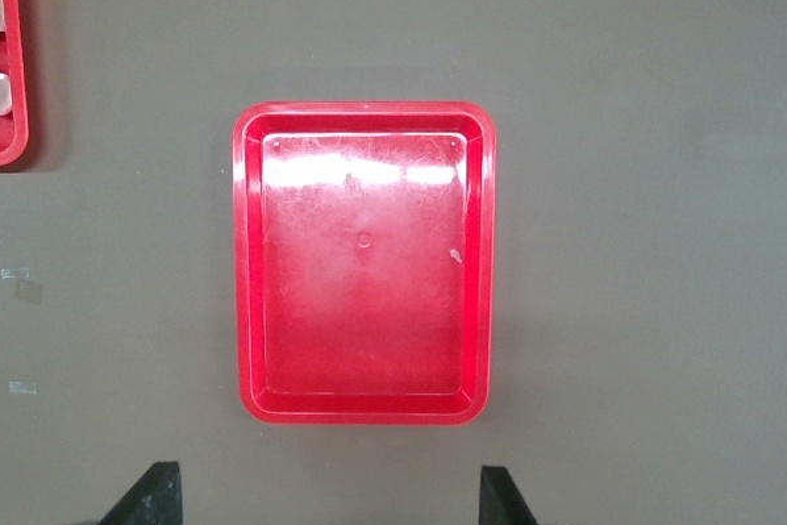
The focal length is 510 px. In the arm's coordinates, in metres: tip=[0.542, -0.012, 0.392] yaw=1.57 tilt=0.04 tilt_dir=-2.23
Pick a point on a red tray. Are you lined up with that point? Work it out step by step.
Red tray: pixel (366, 304)
Spot straight below the gripper: (367, 312)
Offset right in the picture ~ -0.001 m
Offset up in the picture ~ 0.010 m
Picture right, in the arm's axes = (cos(yaw), sin(yaw)) = (cos(1.57), sin(1.57)) = (0.001, 1.000)
Picture up, in the arm's axes = (-sin(yaw), cos(yaw)) = (-1.000, 0.001)
Move = offset right * picture right + offset up * picture up = -0.001 * (0.001, 1.000) + 0.010 * (-1.000, 0.001) = (-0.010, -0.001) m
Target = tip + move = (0.542, -0.012) + (-0.010, -0.001) = (0.532, -0.013) m
Length of the move = sqrt((-0.010)**2 + (-0.001)**2) = 0.010 m
Lined up (within 0.02 m)? 0.010 < 0.02, so yes
